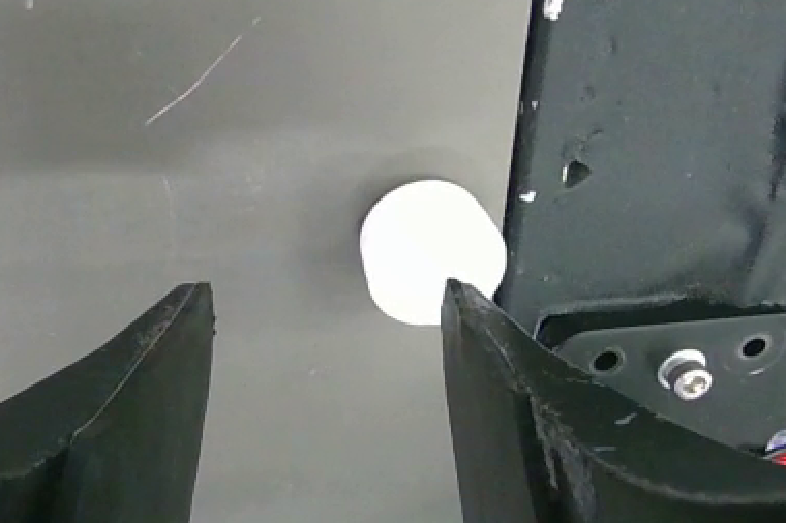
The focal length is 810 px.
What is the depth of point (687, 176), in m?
0.186
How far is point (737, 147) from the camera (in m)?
0.183
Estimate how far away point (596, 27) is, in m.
0.167
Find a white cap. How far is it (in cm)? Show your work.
Location: (425, 236)
Endpoints: (369, 281), (490, 218)
Span in the image = sqrt((490 - 369)^2 + (281 - 218)^2) = 136 px
Physical span: about 3.0 cm
Distance from the camera = focal length * physical span / span in the image = 810 * 3.0 / 136 = 17.9 cm
